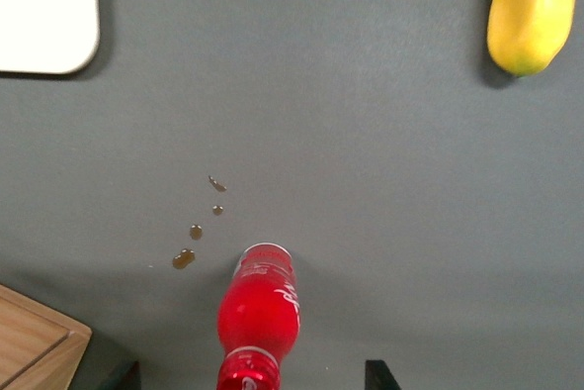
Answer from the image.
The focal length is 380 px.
**Question:** Please find the distance between the coke bottle at (x=258, y=318) and the gripper's fingertips. Answer in centimetres. Digits only.
**Answer:** 5.6

